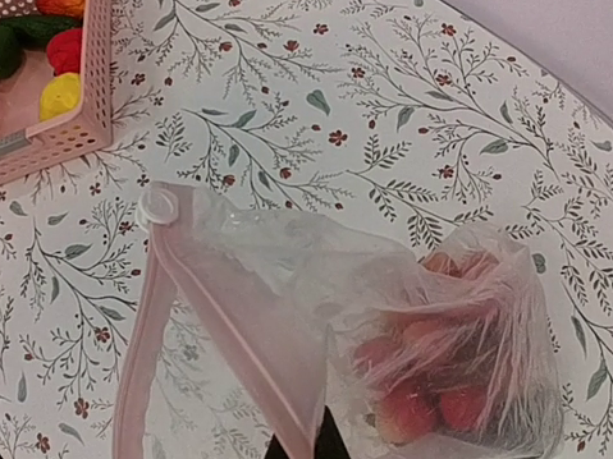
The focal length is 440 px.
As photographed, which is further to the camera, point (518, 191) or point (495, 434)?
point (518, 191)

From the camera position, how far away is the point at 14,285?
14.89 inches

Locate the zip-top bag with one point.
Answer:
(274, 303)

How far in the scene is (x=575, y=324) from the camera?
33.9 centimetres

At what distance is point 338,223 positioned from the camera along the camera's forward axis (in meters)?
0.38

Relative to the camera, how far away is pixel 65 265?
1.255ft

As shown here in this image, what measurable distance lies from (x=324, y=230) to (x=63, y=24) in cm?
40.3

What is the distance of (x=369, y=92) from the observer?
0.42 metres

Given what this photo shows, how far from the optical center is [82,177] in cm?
41.0

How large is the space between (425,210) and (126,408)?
319 mm

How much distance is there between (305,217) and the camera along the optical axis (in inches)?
15.09

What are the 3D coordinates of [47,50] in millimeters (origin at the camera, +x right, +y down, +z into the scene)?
(-286, -193, 394)

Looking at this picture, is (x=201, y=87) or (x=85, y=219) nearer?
(x=85, y=219)

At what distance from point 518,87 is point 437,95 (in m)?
0.10

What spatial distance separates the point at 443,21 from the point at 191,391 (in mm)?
465

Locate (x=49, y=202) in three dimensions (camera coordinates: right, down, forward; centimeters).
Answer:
(-27.1, -2.4, 40.4)

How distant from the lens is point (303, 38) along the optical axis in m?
0.45

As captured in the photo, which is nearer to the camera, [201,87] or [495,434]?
[495,434]
